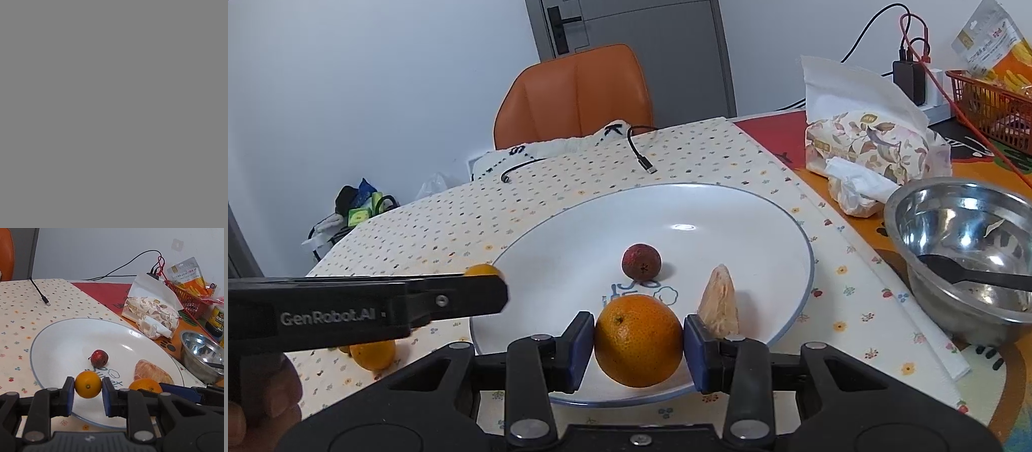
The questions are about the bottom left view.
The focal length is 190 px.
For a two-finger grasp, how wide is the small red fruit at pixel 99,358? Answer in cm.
2.6 cm
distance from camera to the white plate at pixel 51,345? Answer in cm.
24.8 cm
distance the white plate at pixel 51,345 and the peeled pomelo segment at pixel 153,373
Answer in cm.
13.9 cm
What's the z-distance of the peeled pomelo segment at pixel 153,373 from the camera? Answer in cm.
23.0 cm
